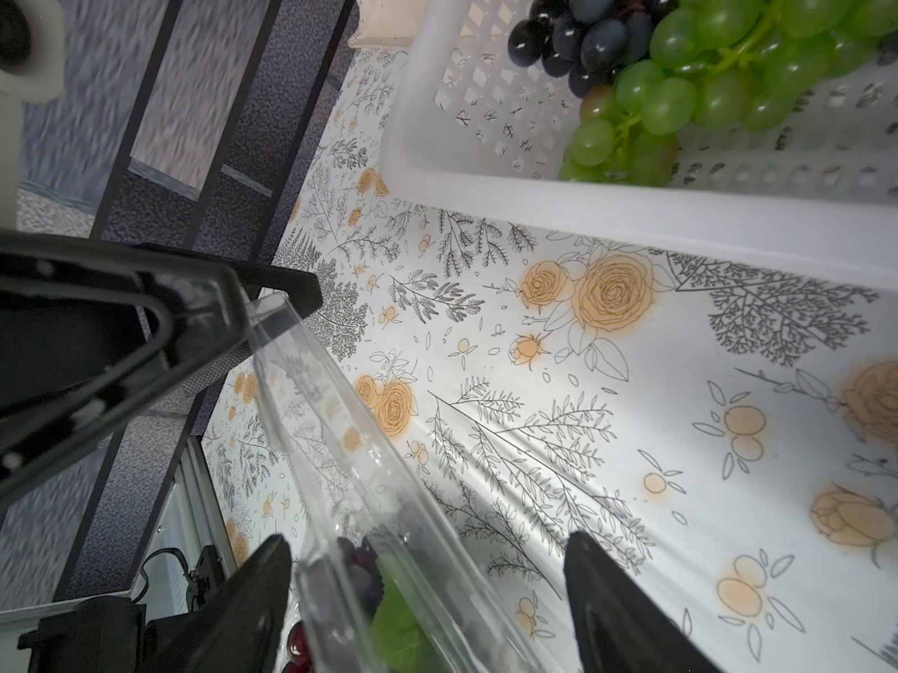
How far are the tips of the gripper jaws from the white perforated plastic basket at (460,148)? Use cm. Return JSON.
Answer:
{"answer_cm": 17.6}
